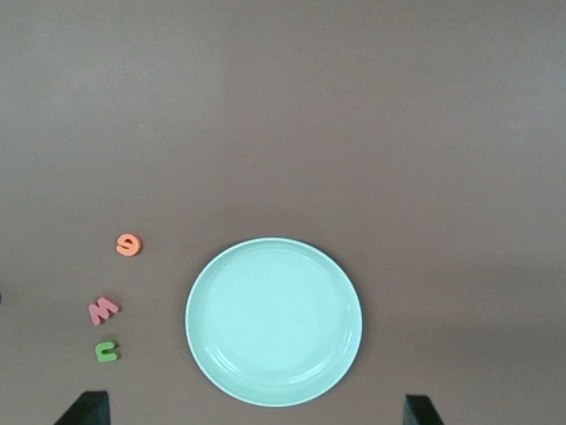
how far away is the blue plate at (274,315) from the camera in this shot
roughly 57.8cm
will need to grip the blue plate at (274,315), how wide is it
roughly 19.6cm
